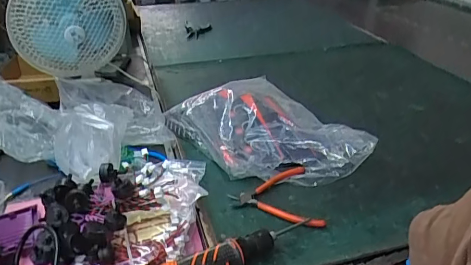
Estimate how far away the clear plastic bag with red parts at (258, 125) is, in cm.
75.7
